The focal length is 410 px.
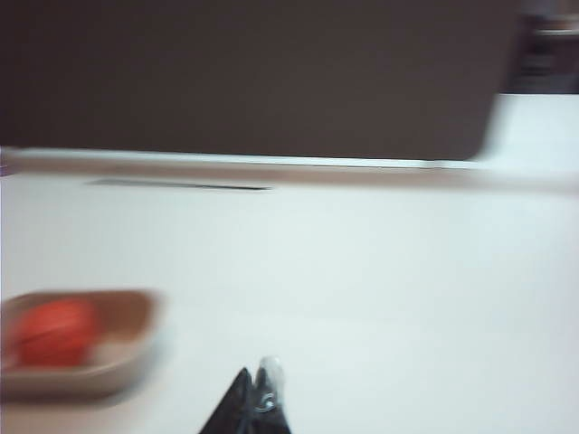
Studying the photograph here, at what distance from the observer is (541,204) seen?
698 millimetres

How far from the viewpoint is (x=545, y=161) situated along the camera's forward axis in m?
0.871

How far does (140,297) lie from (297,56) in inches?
21.26

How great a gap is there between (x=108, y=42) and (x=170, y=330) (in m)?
0.648

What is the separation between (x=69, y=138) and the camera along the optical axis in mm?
964

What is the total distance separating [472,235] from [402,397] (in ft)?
1.073

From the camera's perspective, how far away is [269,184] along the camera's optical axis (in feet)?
2.664

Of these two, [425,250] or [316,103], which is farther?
[316,103]

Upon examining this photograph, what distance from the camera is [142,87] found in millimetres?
863

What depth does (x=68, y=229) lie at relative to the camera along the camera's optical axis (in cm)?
67.8

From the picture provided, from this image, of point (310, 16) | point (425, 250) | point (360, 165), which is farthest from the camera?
point (360, 165)

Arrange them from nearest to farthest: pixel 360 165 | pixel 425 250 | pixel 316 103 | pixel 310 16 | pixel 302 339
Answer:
pixel 302 339 < pixel 425 250 < pixel 310 16 < pixel 316 103 < pixel 360 165

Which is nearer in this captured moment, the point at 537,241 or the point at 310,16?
the point at 537,241

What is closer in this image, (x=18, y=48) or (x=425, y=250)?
(x=425, y=250)

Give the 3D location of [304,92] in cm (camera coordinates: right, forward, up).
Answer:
(1.9, 81.0, 24.2)

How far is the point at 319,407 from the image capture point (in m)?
0.365

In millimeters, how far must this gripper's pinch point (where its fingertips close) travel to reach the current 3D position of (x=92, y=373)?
324

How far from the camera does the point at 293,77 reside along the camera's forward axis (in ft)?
2.624

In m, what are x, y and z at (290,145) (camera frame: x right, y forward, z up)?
(-0.008, 0.873, 0.150)

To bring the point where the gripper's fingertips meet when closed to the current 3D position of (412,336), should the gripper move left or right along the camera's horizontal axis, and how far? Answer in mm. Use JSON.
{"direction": "right", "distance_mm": 134}

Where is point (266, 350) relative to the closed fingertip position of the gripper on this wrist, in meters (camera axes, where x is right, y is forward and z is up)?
(-0.020, 0.331, -0.103)

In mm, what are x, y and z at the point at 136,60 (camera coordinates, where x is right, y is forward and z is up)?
(-321, 837, 315)

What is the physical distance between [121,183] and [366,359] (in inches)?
25.16

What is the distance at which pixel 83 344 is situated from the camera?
37.7cm

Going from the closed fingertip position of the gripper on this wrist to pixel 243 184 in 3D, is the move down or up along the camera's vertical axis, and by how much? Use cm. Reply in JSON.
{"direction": "up", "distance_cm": 9.8}

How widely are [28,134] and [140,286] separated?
0.685 meters

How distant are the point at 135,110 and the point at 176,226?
36.5 centimetres
